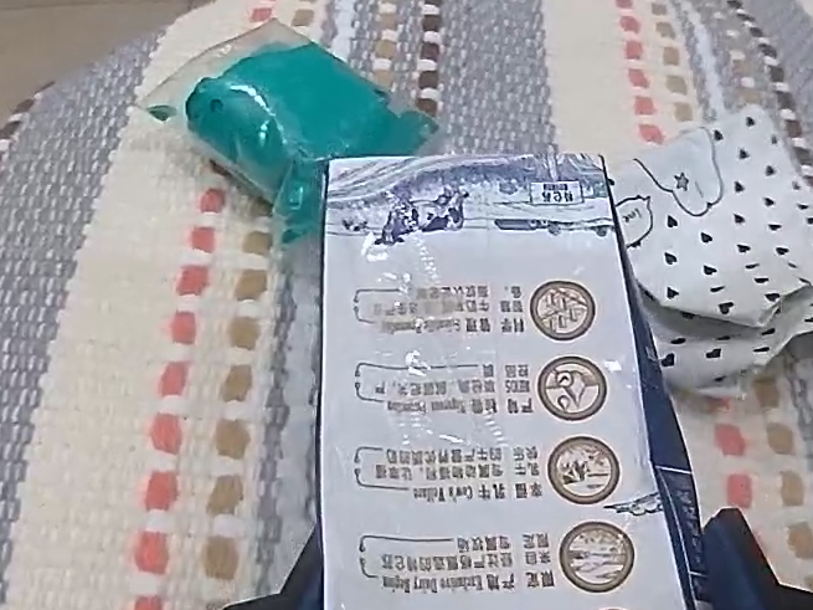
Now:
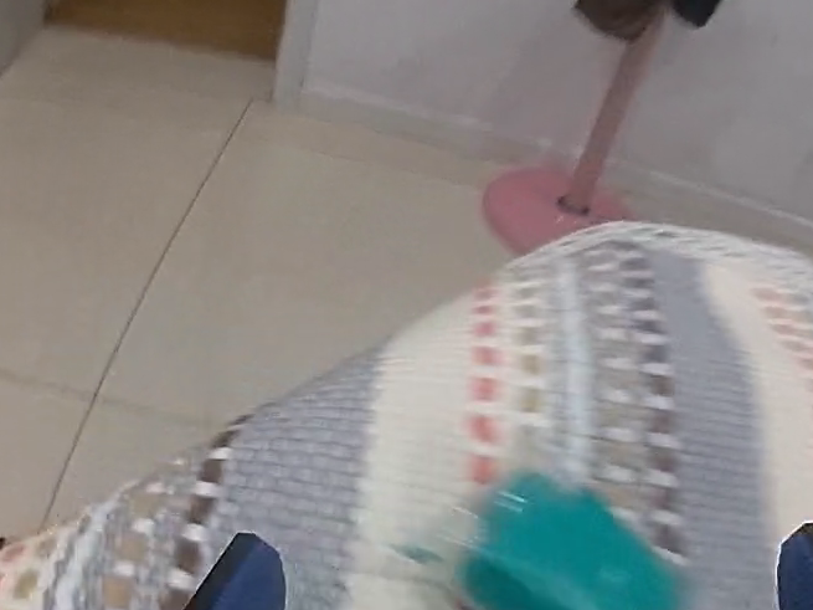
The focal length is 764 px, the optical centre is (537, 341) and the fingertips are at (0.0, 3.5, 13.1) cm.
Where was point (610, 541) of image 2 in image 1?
[329, 74]
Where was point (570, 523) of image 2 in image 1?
[291, 60]
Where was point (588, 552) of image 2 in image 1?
[302, 74]
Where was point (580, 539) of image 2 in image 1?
[296, 68]
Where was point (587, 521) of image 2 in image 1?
[309, 57]
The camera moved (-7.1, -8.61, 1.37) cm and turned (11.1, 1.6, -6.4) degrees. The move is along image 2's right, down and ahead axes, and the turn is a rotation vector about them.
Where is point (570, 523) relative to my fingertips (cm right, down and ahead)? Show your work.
Same point in image 1: (291, 60)
Lens distortion: too large to triangulate
Depth by eye ~ 17.9 cm
Right of the camera = (x - centre x) * depth / focal length = (570 - 537) * 17.9 / 764 = 0.8 cm
Down from the camera = (y - centre y) * depth / focal length = (523 - 341) * 17.9 / 764 = 4.3 cm
Offset = (right, down, depth) - fingertips = (0.8, 4.3, 17.9) - (0.0, 3.5, 13.1) = (0.8, 0.8, 4.8) cm
Would closing now pinch that exact spot? no
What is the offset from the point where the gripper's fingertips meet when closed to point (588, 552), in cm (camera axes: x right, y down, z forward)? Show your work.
Same point in image 1: (302, 74)
Lens distortion: too large to triangulate
Depth by eye ~ 17.4 cm
Right of the camera = (x - centre x) * depth / focal length = (588 - 537) * 17.4 / 764 = 1.2 cm
Down from the camera = (y - centre y) * depth / focal length = (552 - 341) * 17.4 / 764 = 4.8 cm
Offset = (right, down, depth) - fingertips = (1.2, 4.8, 17.4) - (0.0, 3.5, 13.1) = (1.2, 1.3, 4.3) cm
Would closing now pinch that exact spot? no
